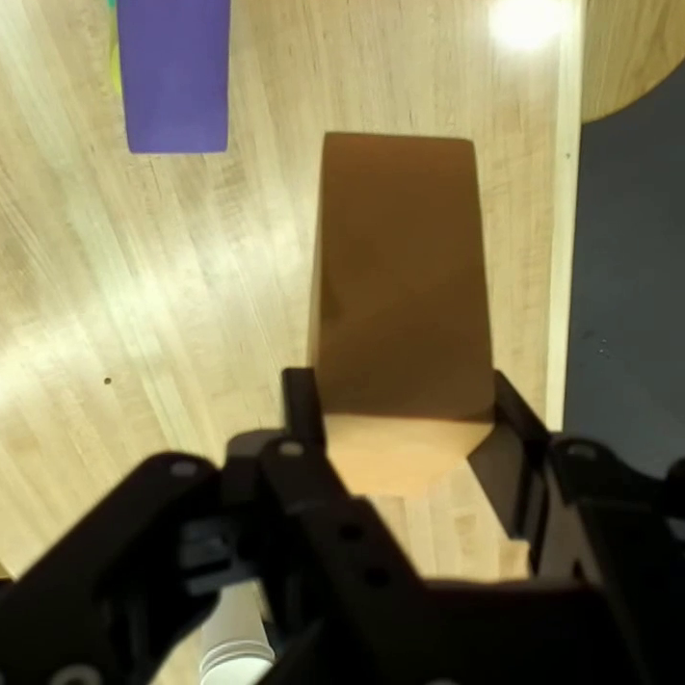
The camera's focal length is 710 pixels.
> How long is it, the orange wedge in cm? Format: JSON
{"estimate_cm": 9.3}
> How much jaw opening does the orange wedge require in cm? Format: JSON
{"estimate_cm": 4.0}
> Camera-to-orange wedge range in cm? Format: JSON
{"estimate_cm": 16.3}
